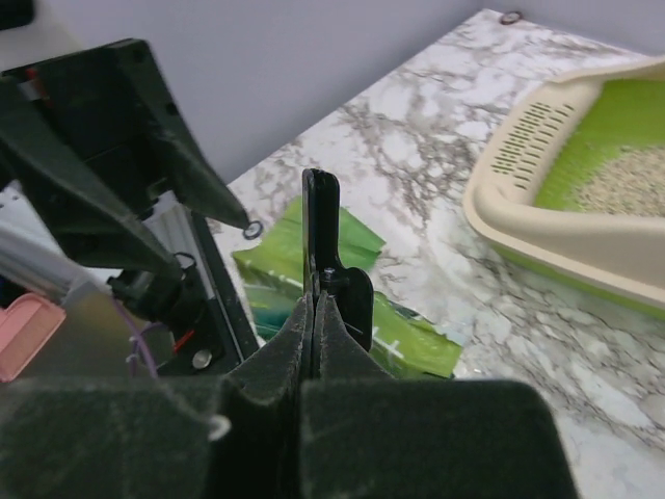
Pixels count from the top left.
Operator: More than 30 centimeters between the camera and the litter at (628, 186)?
1. Yes
2. No
Robot: 1
Operator: For this image, determine the depth of the point at (378, 242).
1. 7.7 centimeters
2. 37.1 centimeters
3. 16.9 centimeters
Robot: 2
Operator: Can you measure the point at (532, 290) to the litter at (628, 186)?
1. 4.5 centimeters
2. 16.9 centimeters
3. 2.3 centimeters
4. 8.7 centimeters
Robot: 2
Operator: Is the point at (532, 290) less than 100 centimeters from the camera?
1. No
2. Yes
Robot: 2
Operator: Calculate the distance from the point at (95, 344) to the point at (436, 361).
1. 63.3 centimeters
2. 16.8 centimeters
3. 32.6 centimeters
Robot: 1
Operator: What's the z-distance of the point at (394, 111) from the camera?
1. 164.2 centimeters
2. 74.7 centimeters
Robot: 2
Operator: Along the optical axis, what's the offset from the point at (436, 361) to the point at (282, 231)?
1. 12.2 centimeters
2. 21.0 centimeters
Robot: 1
